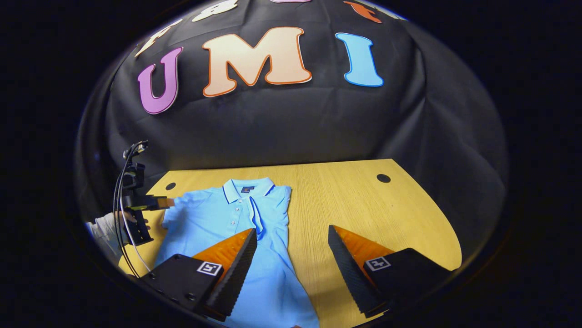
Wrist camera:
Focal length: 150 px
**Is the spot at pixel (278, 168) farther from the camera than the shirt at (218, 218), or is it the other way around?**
The spot at pixel (278, 168).

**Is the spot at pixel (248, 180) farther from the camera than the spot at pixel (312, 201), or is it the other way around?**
The spot at pixel (248, 180).

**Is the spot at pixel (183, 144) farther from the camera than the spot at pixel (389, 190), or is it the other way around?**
The spot at pixel (183, 144).

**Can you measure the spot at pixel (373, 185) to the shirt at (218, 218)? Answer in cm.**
49.0cm.

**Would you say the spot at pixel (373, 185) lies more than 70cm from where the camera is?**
No.

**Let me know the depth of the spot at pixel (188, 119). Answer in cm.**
40.9cm.

